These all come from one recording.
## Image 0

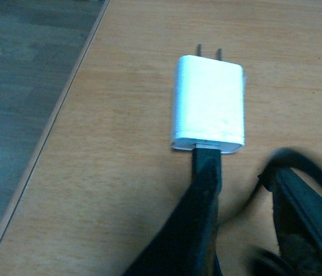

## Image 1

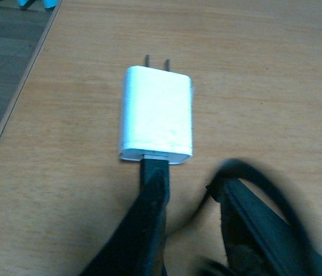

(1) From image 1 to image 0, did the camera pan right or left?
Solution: Left
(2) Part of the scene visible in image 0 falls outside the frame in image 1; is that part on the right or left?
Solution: Left
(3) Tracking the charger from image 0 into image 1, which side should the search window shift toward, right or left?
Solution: Left
